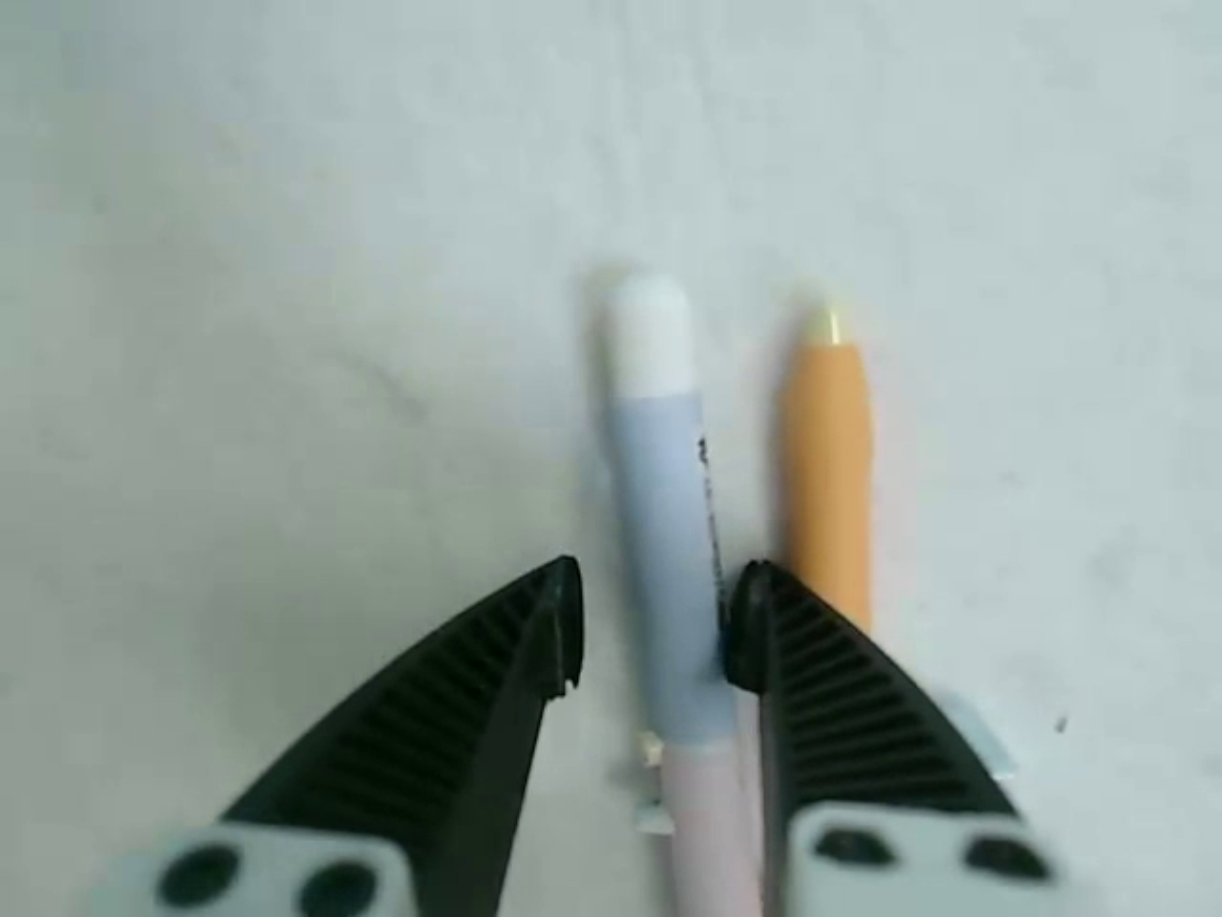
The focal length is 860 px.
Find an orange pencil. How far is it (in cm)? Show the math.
Position in the image: (825, 409)
Opposite edges: (783, 469), (869, 469)
Size in pixels = 869 - 783 = 86 px
True size: about 1.3 cm
Distance from the camera = focal length * true size / size in pixels = 860 * 1.3 / 86 = 13.0 cm
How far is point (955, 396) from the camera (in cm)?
13.1
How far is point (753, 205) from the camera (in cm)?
12.5
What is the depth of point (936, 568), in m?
0.138
